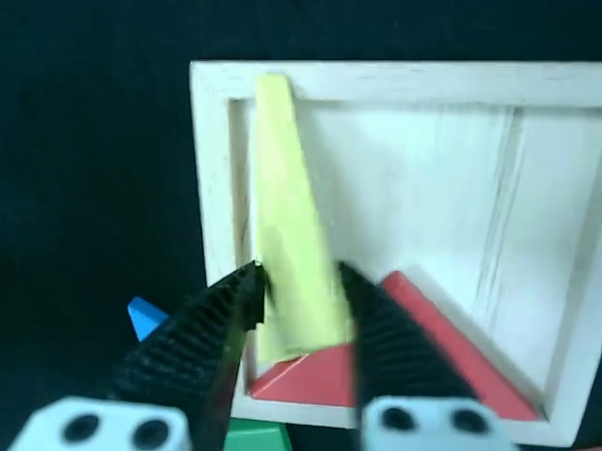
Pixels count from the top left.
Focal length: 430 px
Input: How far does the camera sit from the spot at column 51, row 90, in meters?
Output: 0.133 meters
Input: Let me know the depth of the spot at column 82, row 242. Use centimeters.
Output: 14.9 centimeters
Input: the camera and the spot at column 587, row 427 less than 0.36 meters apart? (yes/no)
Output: Yes
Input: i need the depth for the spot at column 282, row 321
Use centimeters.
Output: 12.1 centimeters
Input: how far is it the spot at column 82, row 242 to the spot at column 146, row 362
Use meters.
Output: 0.076 meters
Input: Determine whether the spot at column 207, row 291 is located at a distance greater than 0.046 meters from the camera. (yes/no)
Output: Yes
